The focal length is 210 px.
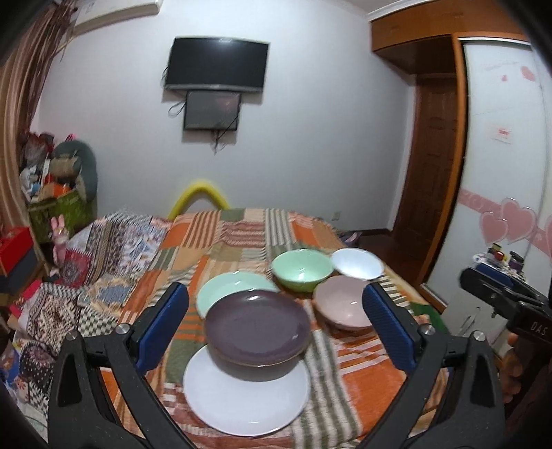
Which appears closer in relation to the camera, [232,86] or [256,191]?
[232,86]

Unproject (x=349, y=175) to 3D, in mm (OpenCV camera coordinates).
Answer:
(697, -457, 1924)

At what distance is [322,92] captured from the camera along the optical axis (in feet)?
4.978

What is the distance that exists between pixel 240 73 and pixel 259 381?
1650 millimetres

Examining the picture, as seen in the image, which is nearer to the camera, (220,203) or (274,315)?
(274,315)

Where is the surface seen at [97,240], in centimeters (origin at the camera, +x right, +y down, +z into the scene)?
(-77.0, 7.6, 66.9)

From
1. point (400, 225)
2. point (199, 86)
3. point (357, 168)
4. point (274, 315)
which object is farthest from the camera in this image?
point (400, 225)

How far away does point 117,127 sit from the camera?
112.2 cm

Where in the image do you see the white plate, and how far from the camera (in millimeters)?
(242, 404), 226 millimeters

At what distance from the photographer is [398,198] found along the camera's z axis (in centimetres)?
217.8

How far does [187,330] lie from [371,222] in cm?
231.4

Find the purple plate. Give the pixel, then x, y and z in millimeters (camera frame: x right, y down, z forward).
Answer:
[257,328], at (-35, 190, 349)

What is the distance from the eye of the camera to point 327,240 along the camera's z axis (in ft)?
2.818

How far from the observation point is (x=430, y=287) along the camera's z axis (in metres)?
1.216

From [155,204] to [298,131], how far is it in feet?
4.209

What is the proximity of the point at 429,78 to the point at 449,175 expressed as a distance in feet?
3.669

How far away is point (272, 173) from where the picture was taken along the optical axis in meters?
1.680

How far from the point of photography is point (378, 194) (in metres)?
2.137

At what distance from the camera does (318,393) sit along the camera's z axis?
0.812ft
